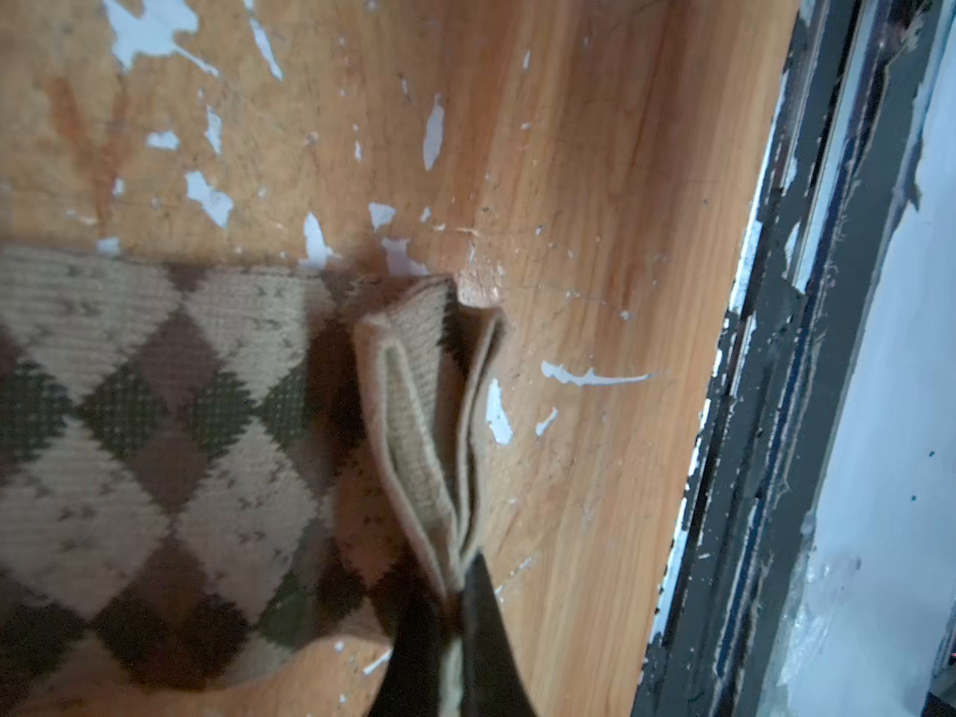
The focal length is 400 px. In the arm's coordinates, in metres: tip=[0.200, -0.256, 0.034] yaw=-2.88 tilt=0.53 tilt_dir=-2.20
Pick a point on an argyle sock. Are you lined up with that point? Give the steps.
Argyle sock: pixel (79, 435)
Spot straight below the gripper: (407, 526)
Error right in the picture ≈ -0.065 m
Error up in the picture ≈ 0.038 m
Picture right, in the arm's axes = (cos(yaw), sin(yaw)) = (cos(-2.88), sin(-2.88)) = (-0.966, -0.259)
Picture up, in the arm's axes = (-sin(yaw), cos(yaw)) = (0.259, -0.966)
Move = error right * picture right + error up * picture up = -0.065 * (-0.966, -0.259) + 0.038 * (0.259, -0.966) = (0.073, -0.020) m
Target = tip + move = (0.200, -0.256) + (0.073, -0.020) = (0.273, -0.276) m
Distance to move = sqrt(0.073^2 + (-0.020)^2) = 0.076 m
Lined up (within 0.02 m)? 0.076 >= 0.02, so no
